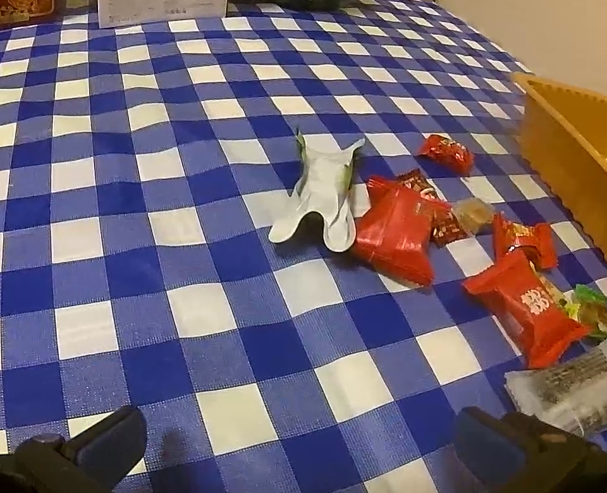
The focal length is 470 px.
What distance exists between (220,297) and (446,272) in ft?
0.419

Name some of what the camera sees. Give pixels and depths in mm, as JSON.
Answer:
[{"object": "white-green wrapper", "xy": [324, 190], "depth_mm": 251}]

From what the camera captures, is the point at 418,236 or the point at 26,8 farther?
the point at 26,8

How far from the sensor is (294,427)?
0.183 metres

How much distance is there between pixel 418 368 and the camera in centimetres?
21.2

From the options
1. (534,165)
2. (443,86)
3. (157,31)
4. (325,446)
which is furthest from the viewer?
(443,86)

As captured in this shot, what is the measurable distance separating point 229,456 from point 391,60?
414mm

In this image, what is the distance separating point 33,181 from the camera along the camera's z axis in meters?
0.246

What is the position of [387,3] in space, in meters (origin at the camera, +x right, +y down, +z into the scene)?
(0.120, -0.352, 0.608)

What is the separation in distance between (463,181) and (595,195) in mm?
105

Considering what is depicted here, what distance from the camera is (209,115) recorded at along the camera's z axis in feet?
1.056

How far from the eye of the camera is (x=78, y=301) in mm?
200

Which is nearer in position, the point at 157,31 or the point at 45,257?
the point at 45,257

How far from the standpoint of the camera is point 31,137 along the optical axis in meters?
0.273

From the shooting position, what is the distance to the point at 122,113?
1.009 feet

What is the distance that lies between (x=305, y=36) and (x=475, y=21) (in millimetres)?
344

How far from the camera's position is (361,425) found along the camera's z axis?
189 mm

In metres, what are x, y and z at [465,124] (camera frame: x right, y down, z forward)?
(0.143, -0.111, 0.396)
